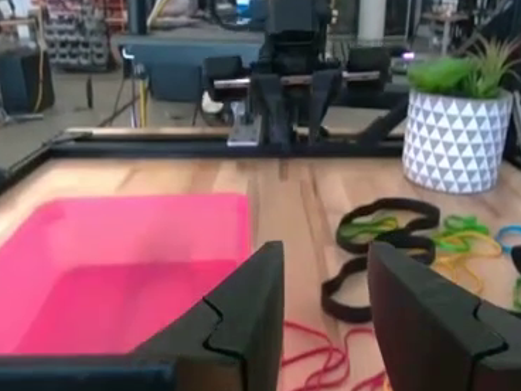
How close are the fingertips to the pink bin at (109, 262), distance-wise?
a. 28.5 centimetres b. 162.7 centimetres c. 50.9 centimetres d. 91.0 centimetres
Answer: a
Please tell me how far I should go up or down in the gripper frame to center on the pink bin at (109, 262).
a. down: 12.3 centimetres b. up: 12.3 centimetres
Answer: a
